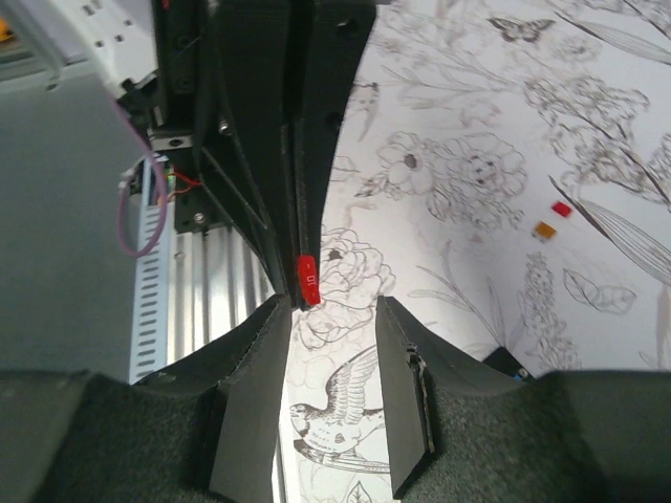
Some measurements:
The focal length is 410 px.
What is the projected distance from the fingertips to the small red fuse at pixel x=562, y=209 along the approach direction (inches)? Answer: 9.5 in
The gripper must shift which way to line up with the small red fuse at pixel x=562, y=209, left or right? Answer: right
